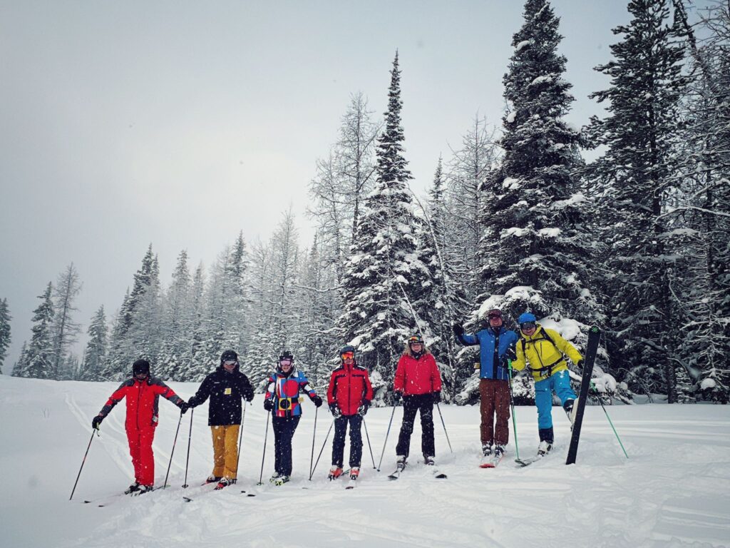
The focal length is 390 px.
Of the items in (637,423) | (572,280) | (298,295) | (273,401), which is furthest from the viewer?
(298,295)

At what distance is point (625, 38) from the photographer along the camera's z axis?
1557 centimetres

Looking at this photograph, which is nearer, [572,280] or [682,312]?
[572,280]

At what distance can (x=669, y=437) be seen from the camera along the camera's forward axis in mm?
6848

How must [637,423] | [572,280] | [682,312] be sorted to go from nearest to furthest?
[637,423], [572,280], [682,312]

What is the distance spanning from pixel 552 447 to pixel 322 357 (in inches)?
849

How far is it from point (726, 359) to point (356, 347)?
42.4 ft

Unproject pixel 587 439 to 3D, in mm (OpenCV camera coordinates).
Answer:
(3946, 2923, 6891)

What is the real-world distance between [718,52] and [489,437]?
10.1 m

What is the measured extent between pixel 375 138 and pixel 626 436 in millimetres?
17460

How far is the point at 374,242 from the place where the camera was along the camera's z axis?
15.9m

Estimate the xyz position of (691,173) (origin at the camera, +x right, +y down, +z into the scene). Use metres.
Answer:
(7.75, -2.39, 9.23)

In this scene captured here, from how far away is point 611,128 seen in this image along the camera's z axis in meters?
15.2

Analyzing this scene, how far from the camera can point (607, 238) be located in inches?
655

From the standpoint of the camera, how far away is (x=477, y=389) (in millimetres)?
13297

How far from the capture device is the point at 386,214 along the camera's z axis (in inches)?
622

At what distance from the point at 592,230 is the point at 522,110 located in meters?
5.02

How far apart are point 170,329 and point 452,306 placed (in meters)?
39.9

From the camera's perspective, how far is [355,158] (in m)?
20.6

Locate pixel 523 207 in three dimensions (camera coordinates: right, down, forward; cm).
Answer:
(508, -211, 1245)

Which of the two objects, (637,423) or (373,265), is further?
(373,265)

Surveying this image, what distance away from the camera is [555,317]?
1171 cm

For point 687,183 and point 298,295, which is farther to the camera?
point 298,295
